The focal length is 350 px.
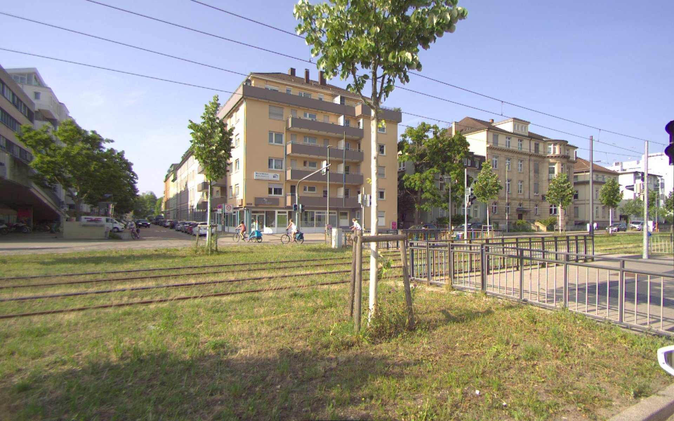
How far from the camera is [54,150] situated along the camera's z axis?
25996mm

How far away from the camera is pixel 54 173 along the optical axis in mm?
29289

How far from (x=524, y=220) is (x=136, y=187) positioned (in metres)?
71.8

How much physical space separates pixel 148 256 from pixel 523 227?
5692 centimetres

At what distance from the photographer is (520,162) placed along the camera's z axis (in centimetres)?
6255

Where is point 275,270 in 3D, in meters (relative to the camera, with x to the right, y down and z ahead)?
(-1.85, 1.58, 9.93)

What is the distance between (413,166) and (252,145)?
837 inches

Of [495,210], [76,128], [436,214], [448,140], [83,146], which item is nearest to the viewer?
[76,128]

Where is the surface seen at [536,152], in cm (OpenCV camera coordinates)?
(3680, -1079, 6440)

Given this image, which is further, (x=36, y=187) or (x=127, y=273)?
(x=36, y=187)

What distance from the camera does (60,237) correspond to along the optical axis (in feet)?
87.5

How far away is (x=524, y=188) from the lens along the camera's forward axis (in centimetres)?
6299

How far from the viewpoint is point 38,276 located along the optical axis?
28.7ft

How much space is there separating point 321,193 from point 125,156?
145 feet

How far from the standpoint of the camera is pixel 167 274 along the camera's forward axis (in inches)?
364

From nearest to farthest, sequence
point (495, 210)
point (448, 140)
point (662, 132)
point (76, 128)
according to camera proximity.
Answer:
point (662, 132), point (76, 128), point (448, 140), point (495, 210)

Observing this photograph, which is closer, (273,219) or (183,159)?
(273,219)

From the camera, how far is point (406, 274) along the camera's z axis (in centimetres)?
843

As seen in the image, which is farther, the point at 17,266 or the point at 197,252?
the point at 197,252

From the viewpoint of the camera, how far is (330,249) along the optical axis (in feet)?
51.9

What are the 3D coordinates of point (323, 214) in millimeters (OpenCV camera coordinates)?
(-1989, 136, 41734)

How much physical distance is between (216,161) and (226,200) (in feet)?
99.7

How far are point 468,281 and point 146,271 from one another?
8531 mm
